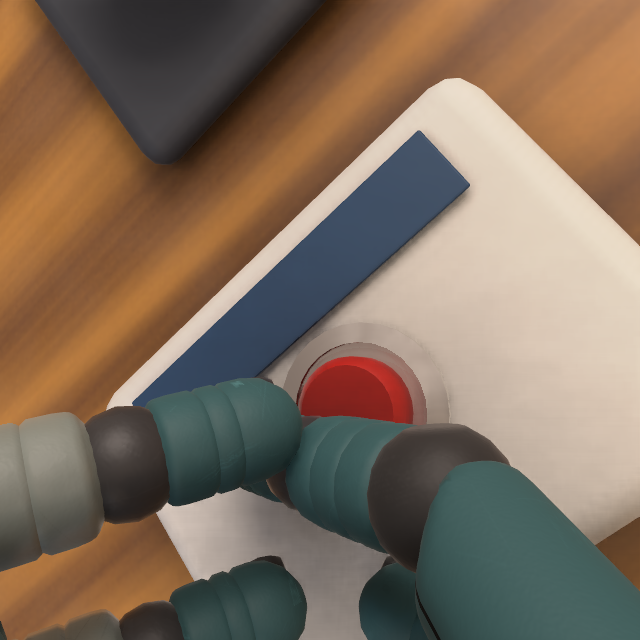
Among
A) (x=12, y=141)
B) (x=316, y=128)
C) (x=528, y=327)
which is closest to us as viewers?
(x=528, y=327)

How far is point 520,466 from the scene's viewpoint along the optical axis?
0.109m

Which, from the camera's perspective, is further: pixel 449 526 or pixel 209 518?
pixel 209 518

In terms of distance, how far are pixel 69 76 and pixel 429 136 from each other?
143 millimetres

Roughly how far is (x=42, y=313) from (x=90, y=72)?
0.258 feet

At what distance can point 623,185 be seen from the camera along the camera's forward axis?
13.2cm

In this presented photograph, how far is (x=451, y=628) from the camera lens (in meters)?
0.056

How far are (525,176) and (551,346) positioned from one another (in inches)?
1.27

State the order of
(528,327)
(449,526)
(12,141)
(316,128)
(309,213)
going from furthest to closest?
1. (12,141)
2. (316,128)
3. (309,213)
4. (528,327)
5. (449,526)

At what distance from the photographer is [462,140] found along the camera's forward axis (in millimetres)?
117

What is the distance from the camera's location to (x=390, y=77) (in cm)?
15.6

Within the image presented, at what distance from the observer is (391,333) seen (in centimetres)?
11.9

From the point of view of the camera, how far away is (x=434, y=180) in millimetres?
117

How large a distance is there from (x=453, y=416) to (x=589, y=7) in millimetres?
100

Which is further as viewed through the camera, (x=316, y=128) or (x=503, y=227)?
(x=316, y=128)

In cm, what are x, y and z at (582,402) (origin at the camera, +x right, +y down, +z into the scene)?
(4.6, 1.5, 10.5)

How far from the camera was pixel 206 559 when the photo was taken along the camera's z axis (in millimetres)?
134

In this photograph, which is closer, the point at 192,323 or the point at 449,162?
the point at 449,162

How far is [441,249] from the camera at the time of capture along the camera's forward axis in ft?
0.385

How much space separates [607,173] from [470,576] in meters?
0.109

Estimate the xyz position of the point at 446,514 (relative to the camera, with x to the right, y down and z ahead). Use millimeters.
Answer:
(13, 20, 63)

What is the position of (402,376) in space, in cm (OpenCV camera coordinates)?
(1.6, 1.1, 11.8)
